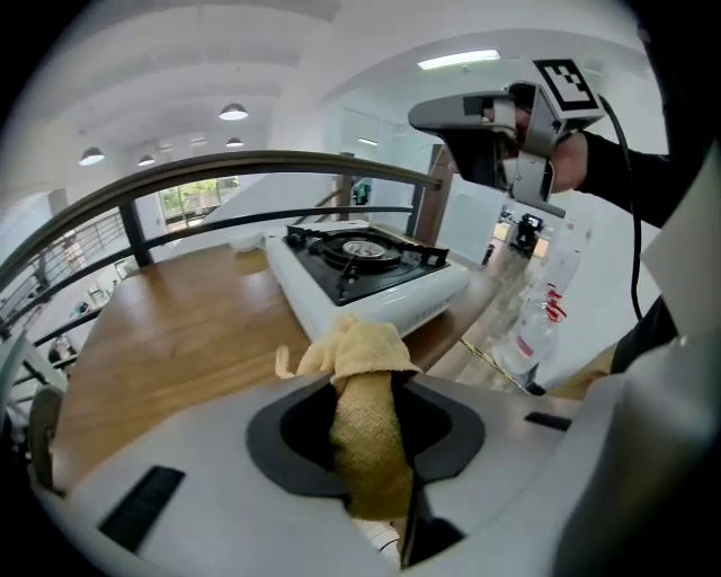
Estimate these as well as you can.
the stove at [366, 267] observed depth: 223 millimeters
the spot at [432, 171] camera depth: 1052 millimeters
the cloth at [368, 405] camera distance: 74 millimeters
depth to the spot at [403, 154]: 3112 millimeters
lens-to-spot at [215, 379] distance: 140 millimeters
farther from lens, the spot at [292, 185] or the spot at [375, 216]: the spot at [375, 216]
